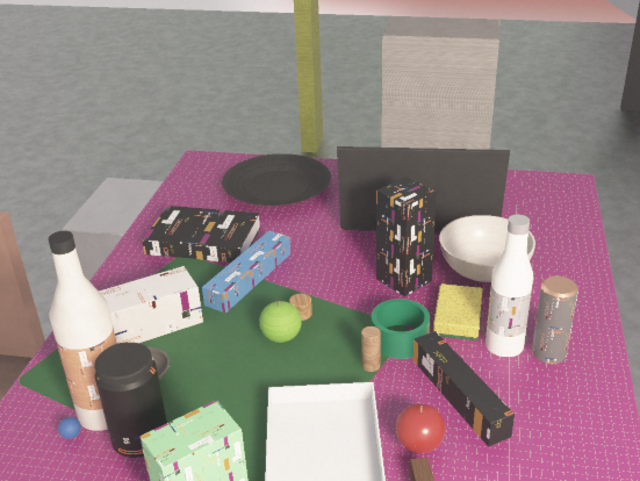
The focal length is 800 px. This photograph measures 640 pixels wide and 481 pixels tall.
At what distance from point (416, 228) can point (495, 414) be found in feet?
1.194

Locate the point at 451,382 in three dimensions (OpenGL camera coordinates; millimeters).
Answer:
(187, -203, -1141)

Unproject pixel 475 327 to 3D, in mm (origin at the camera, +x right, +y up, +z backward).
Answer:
(246, -137, -1265)

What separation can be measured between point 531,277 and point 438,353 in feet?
0.583

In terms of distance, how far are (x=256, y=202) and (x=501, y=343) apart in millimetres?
626

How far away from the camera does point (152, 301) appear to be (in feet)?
4.190

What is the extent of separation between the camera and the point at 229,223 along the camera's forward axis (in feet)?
5.081

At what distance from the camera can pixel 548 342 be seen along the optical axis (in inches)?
47.22

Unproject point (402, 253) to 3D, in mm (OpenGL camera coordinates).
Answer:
(138, -22, -1341)

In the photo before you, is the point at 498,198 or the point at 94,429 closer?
the point at 94,429

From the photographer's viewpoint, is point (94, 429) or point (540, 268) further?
point (540, 268)

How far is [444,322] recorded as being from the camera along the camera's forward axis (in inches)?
50.26

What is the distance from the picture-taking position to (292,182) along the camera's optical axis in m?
1.736

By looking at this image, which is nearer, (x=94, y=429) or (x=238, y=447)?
(x=238, y=447)

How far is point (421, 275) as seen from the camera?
1.390 m

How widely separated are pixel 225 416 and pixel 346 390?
0.872ft

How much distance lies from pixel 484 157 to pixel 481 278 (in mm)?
218

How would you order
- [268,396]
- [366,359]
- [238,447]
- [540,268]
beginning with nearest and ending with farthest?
1. [238,447]
2. [268,396]
3. [366,359]
4. [540,268]

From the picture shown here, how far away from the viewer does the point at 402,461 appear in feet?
3.522

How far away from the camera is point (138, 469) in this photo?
1080 millimetres

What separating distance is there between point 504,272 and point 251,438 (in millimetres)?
435

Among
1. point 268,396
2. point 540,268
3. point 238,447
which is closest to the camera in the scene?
point 238,447

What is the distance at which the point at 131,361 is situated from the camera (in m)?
1.041
